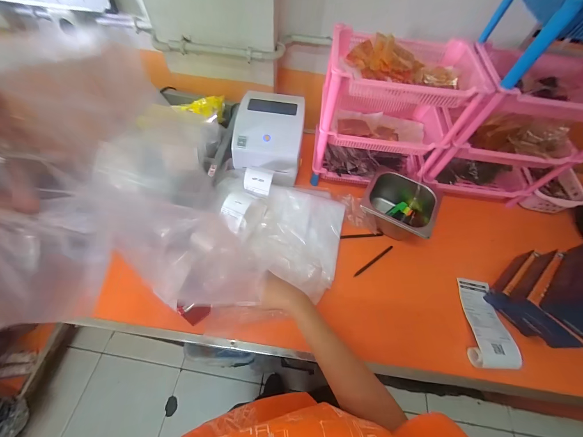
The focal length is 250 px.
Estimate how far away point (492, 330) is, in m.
0.535
